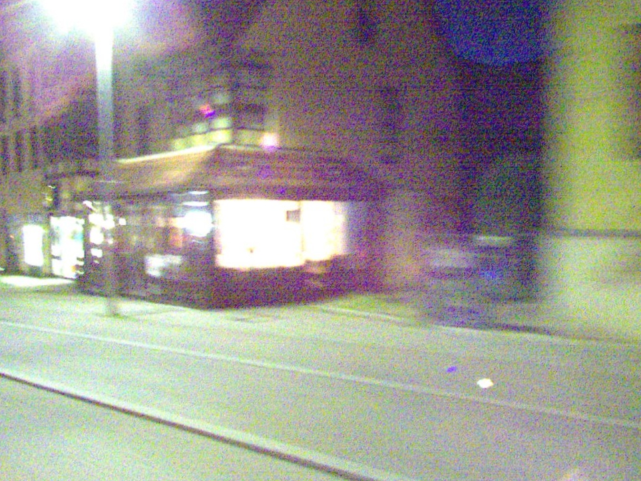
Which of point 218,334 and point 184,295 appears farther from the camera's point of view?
point 184,295

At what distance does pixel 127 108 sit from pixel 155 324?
13.1 metres

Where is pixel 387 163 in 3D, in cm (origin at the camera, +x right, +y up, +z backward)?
(202, 226, -2005)

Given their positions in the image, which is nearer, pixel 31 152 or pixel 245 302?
pixel 245 302

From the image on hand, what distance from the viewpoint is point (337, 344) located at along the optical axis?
900cm

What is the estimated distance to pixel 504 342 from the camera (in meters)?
8.46

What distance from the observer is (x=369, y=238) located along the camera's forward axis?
652 inches

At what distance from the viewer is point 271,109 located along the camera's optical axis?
16.9m

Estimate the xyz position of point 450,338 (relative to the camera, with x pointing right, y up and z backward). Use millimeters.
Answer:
(1774, -1292, -9040)

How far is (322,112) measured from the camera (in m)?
18.1

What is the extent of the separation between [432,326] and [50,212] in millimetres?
18326

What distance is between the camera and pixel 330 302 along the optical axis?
15.6 m

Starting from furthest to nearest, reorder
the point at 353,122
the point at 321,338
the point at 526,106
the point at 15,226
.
1. the point at 526,106
2. the point at 15,226
3. the point at 353,122
4. the point at 321,338

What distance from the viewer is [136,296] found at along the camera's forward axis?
1592 cm

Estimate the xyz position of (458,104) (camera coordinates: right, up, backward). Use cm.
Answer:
(463, 444, -2230)

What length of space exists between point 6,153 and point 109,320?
19725mm

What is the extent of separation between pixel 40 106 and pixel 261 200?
1584 cm

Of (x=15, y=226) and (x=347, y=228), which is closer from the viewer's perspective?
(x=347, y=228)

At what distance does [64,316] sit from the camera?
1421cm

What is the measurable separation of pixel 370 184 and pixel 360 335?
7.67m

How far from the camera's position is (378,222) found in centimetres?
1678

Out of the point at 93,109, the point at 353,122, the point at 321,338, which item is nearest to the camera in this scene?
the point at 321,338

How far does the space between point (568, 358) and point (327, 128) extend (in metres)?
11.9
